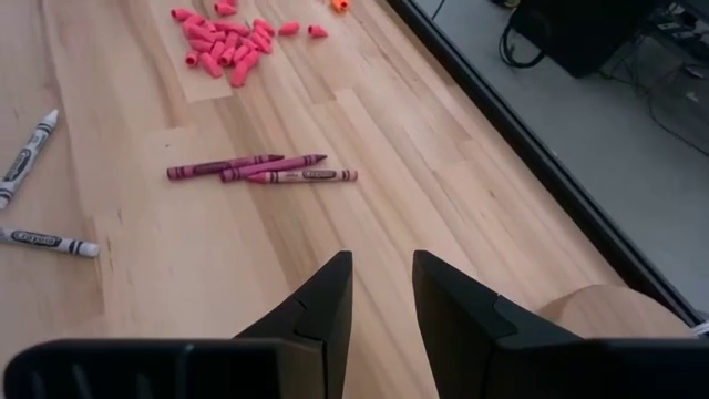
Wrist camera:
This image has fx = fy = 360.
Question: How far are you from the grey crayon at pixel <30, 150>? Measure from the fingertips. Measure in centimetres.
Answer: 29.1 centimeters

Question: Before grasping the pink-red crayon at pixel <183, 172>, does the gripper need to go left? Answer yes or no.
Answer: yes

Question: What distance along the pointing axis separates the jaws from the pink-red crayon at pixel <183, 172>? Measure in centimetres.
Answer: 17.0 centimeters

